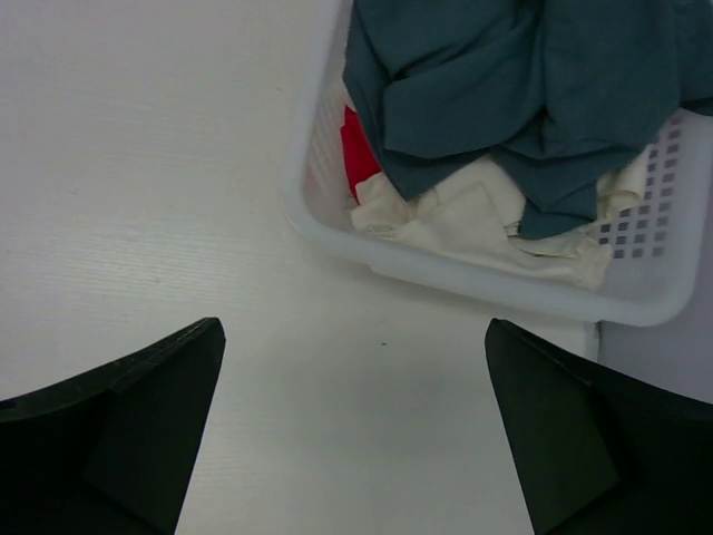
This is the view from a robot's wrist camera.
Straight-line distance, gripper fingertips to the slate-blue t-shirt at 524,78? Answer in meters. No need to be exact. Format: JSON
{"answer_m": 0.21}
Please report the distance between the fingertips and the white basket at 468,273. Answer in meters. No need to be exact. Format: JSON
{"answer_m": 0.12}
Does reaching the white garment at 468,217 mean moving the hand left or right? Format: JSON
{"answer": "right"}
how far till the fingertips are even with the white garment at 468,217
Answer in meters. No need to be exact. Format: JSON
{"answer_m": 0.14}
